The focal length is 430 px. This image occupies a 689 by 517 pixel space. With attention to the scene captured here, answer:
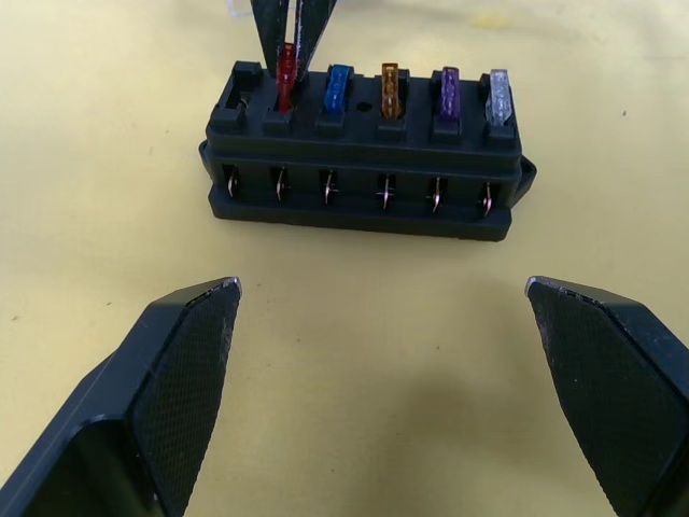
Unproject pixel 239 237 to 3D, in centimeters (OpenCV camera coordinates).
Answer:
(-3.4, -0.6, 14.0)

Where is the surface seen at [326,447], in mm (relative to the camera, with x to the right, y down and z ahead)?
(-4, 47, 104)

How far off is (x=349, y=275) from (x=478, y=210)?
0.044 meters

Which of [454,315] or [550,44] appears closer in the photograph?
[454,315]

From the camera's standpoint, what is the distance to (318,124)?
0.391 feet

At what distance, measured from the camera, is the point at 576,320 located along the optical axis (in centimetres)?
8.1

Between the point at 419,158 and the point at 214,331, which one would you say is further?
the point at 419,158

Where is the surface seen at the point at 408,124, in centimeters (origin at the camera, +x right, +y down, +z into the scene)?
(1.9, -3.8, 12.4)

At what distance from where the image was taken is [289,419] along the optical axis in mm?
108

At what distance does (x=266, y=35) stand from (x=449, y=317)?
3.85 inches

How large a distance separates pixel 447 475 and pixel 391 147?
0.278ft

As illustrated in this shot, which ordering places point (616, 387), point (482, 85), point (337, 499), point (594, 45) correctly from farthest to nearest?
point (594, 45) → point (482, 85) → point (337, 499) → point (616, 387)

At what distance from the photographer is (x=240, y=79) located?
0.130 m

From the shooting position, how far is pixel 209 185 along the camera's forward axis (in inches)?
5.91

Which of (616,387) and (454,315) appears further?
(454,315)

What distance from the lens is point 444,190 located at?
0.126 meters

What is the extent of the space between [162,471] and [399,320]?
0.251 feet

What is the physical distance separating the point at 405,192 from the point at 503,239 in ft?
0.113

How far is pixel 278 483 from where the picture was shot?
99 millimetres

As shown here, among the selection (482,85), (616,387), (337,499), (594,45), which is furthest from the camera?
(594,45)

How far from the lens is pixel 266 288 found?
131mm

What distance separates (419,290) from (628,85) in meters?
0.136

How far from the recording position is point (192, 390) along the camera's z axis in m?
0.072
